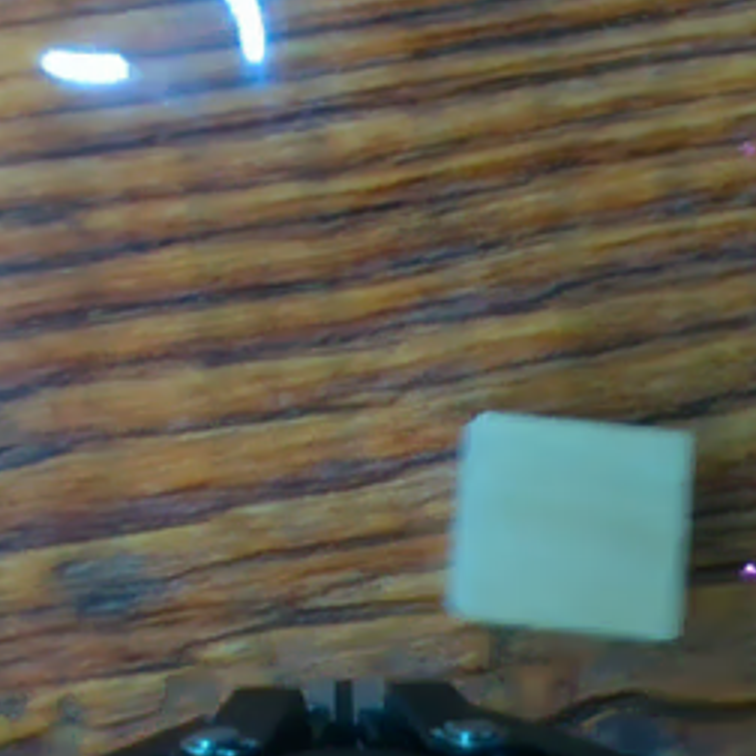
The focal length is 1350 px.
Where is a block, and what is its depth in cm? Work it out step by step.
Position in the image: (577, 487)
Opposite edges: (458, 515), (687, 537)
Size in the image = sqrt((687 - 458)**2 + (537 - 515)**2) = 230 px
True size ~ 6.5 cm
Distance from the camera = focal length * true size / size in the image = 1350 * 6.5 / 230 = 38.2 cm
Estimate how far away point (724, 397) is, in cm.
44.5
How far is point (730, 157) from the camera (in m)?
0.453
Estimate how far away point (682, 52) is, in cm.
45.6
